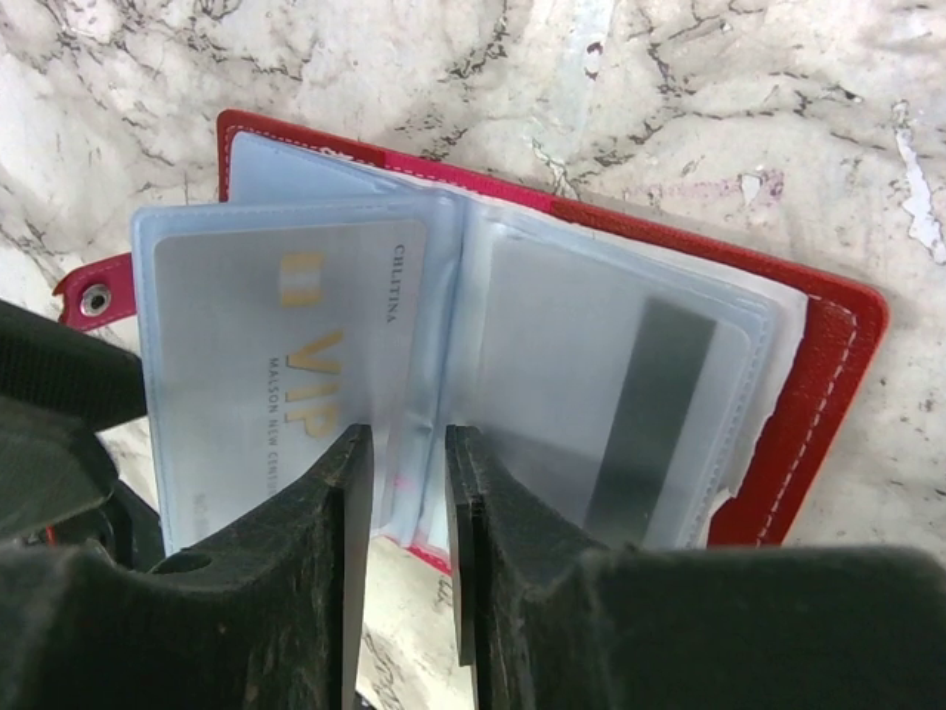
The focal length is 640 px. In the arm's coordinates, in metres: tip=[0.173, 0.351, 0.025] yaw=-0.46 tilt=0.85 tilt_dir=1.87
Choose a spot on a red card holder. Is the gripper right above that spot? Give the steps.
Red card holder: pixel (847, 311)
Spot straight below the gripper: (430, 428)
Gap right in the picture ≈ 0.080 m
Gap up in the picture ≈ 0.039 m
Picture right, in the arm's axes = (cos(yaw), sin(yaw)) = (cos(-0.46), sin(-0.46)) = (0.896, -0.444)
Picture up, in the arm's axes = (-sin(yaw), cos(yaw)) = (0.444, 0.896)
Move = gap right · picture right + gap up · picture up = 0.080 · (0.896, -0.444) + 0.039 · (0.444, 0.896) = (0.089, -0.001) m
Goal = tip + move = (0.173, 0.351) + (0.089, -0.001) = (0.262, 0.350) m
Length of the move = √(0.089² + (-0.001)²) = 0.089 m
Lined up (within 0.02 m)? 0.089 ≥ 0.02, so no
